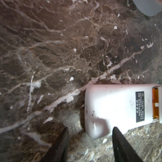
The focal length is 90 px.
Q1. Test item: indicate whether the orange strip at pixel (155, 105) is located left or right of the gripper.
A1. right

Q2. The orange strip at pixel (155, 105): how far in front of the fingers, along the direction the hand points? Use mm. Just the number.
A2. 42

